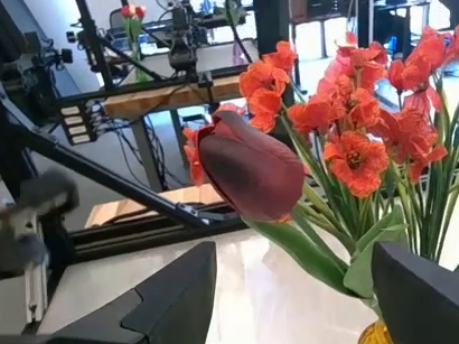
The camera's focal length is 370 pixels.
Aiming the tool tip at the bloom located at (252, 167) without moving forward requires 17 mm left and 21 mm up.
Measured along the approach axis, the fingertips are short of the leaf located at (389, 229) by 67 mm.
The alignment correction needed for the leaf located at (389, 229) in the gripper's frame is 48 mm right and 21 mm down.
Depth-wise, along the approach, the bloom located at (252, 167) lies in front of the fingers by 29 mm.
